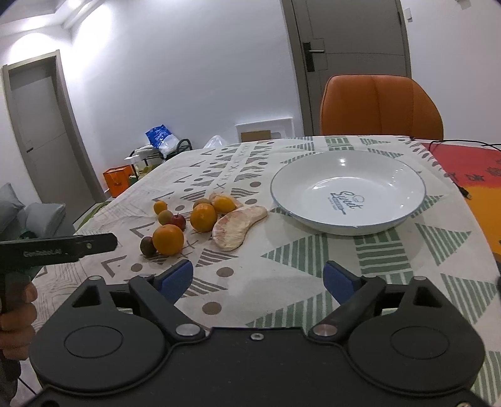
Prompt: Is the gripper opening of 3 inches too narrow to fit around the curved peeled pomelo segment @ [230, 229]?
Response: no

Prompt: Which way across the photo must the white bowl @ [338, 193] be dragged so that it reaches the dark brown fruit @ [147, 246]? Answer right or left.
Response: left

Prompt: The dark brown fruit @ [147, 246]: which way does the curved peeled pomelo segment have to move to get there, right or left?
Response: left

